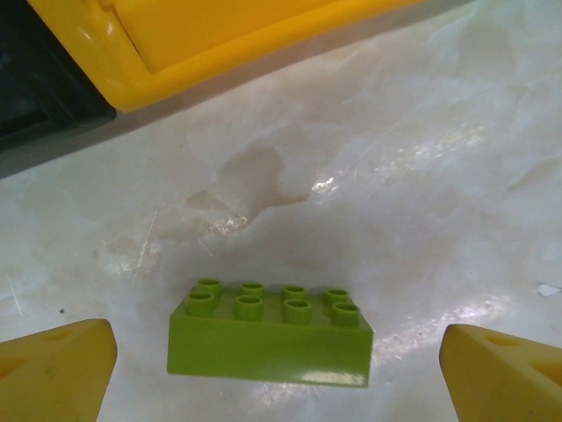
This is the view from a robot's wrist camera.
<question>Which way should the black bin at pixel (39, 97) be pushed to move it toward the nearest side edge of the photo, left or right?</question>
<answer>Left.</answer>
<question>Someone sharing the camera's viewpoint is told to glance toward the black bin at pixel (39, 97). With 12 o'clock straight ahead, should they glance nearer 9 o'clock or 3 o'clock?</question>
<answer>9 o'clock.</answer>
